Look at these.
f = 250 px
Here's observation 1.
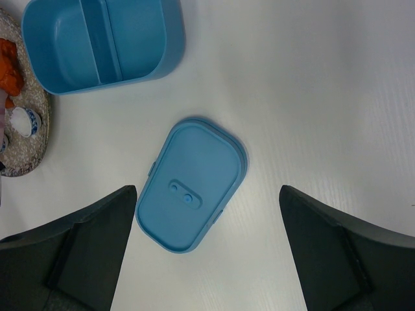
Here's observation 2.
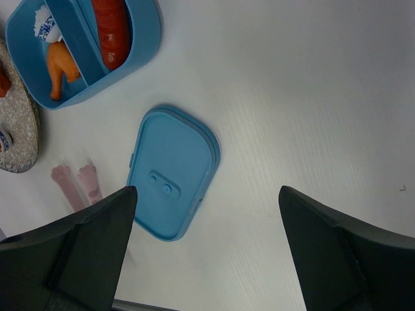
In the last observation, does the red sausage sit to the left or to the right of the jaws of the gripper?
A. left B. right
A
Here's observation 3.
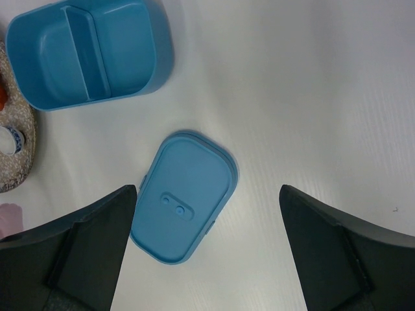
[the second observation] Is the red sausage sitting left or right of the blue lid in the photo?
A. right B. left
B
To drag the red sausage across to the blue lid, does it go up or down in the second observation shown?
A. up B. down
B
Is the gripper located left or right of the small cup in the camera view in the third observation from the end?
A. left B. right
B
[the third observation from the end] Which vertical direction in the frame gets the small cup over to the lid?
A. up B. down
B
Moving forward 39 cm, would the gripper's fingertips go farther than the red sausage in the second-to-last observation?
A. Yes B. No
A
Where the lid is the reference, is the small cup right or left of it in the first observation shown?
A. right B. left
B
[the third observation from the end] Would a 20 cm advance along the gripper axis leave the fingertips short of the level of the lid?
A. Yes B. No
B
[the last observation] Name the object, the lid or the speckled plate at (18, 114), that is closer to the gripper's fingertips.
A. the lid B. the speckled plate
A
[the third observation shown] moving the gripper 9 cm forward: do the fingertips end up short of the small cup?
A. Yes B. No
A
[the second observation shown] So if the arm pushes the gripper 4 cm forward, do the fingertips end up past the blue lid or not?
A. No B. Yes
A
